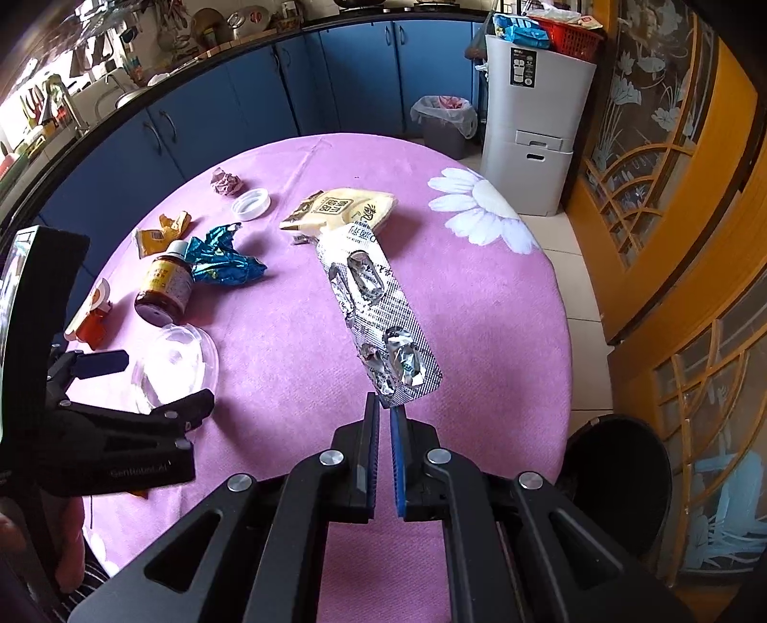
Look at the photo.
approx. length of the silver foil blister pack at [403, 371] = 0.069 m.
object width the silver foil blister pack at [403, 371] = 0.023 m.
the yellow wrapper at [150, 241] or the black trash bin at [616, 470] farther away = The black trash bin.
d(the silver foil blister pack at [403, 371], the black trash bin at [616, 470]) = 0.408 m.
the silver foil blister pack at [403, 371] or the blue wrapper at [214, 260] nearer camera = The silver foil blister pack.
